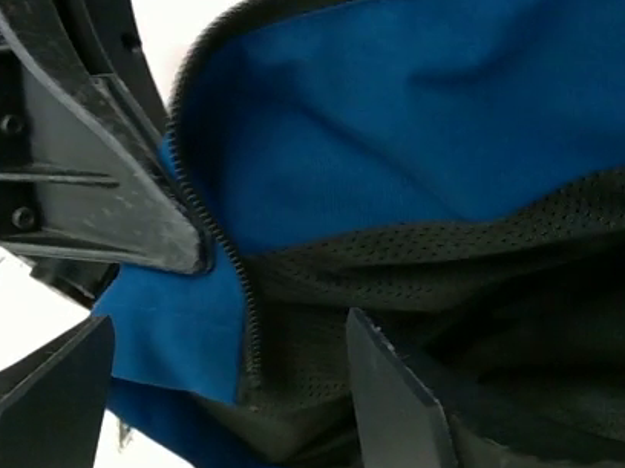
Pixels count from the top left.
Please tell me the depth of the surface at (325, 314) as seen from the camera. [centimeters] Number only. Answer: 15.9
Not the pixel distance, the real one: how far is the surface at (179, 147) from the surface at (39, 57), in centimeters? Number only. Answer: 6.4
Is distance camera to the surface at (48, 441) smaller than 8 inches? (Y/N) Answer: Y
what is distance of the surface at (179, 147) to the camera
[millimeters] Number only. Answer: 130
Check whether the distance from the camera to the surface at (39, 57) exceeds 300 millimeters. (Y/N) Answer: N
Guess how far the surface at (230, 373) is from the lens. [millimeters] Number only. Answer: 157
